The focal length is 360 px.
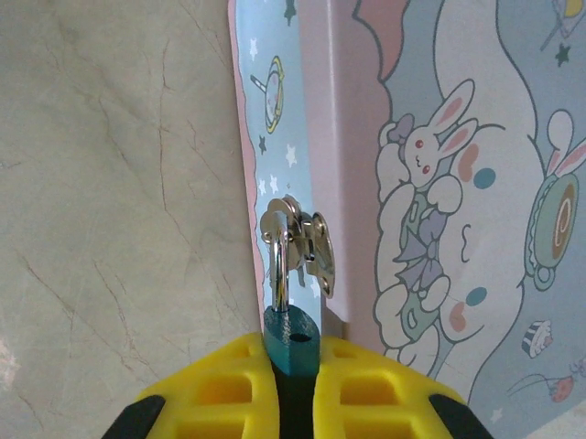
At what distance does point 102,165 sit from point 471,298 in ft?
0.412

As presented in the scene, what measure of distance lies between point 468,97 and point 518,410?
0.360 feet

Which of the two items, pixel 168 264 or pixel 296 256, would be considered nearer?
pixel 296 256

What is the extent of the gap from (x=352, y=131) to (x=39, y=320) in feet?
0.418

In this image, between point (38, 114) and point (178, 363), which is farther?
point (178, 363)

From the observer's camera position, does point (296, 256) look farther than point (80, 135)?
No

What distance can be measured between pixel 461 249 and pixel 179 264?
0.102m

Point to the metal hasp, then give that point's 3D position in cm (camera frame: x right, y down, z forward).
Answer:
(310, 250), at (0.5, 0.7, 8.7)

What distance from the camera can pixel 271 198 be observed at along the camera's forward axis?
11.2cm

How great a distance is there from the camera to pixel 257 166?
0.389ft

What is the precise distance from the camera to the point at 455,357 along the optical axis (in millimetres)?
103

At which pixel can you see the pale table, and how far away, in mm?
[111,183], 127 mm

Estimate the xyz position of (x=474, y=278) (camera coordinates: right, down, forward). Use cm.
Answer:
(5.1, 1.6, 9.8)

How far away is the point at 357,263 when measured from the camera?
8.1 cm

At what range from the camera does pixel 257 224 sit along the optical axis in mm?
139

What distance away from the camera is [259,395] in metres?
0.065

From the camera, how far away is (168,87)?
128 mm

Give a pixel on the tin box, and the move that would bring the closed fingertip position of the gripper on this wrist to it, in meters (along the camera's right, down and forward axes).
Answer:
[439, 183], offset (0.035, -0.044, -0.006)

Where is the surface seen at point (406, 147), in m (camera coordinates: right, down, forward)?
(0.026, -0.016, 0.080)

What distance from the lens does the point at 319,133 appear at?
7.8 centimetres
